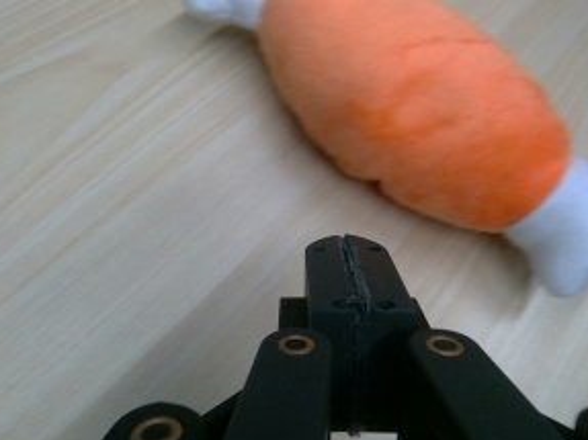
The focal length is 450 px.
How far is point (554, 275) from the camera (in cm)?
15.4
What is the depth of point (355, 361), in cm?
8.1
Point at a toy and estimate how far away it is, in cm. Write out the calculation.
Position in the image: (416, 103)
Endpoints: (358, 178), (479, 31)
Size in the image = sqrt((479 - 358)^2 + (178 - 31)^2) = 190 px
Real size ≈ 6.6 cm
Distance = focal length * real size / size in the image = 450 * 6.6 / 190 = 15.6 cm
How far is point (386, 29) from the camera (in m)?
0.150
